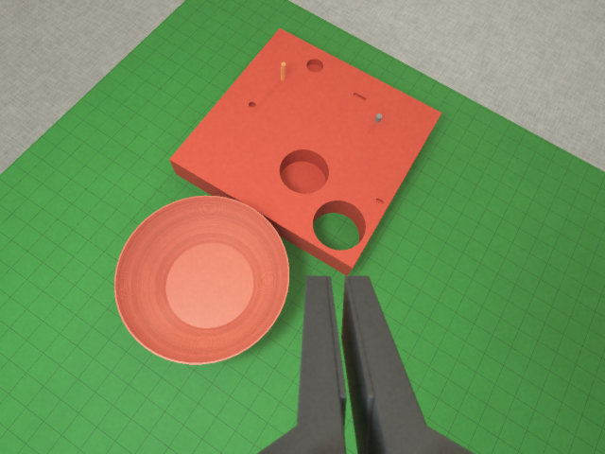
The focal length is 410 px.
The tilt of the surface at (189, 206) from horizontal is 63 degrees.
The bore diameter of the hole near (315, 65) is 2 cm.
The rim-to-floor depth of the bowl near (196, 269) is 4 cm.
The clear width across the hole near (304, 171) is 5 cm.
